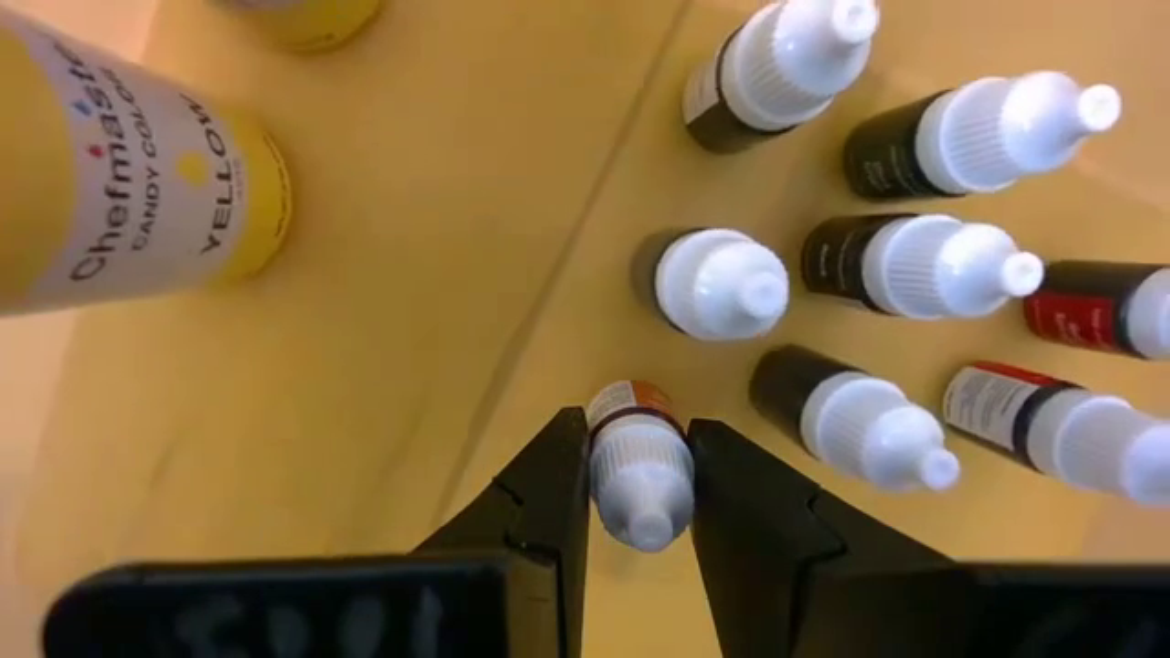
What's the small white-capped bottle at <997, 130>'s width?
Answer:
17 mm
How far from the camera would you say the bigger yellow bottle at <148, 201> is?
Answer:
68 mm
How much does the small white-capped bottle at <997, 130> measure along its longest side?
Answer:
47 mm
